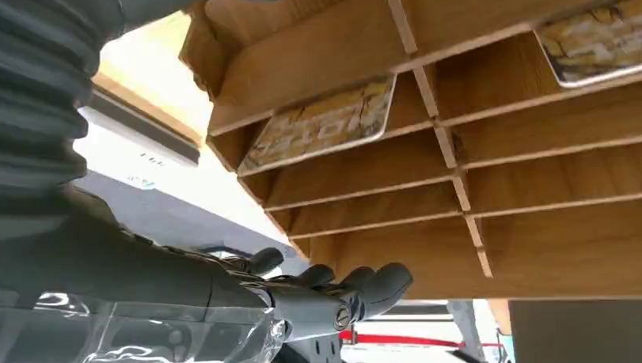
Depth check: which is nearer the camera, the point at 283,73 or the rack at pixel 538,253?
Closer: the point at 283,73
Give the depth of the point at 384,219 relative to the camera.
Close to 6.8 inches.
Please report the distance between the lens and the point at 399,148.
Somewhere near 6.3 inches.
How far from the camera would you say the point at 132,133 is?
About 10.6 inches.
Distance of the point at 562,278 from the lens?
The camera is 6.6 inches from the point at 562,278.
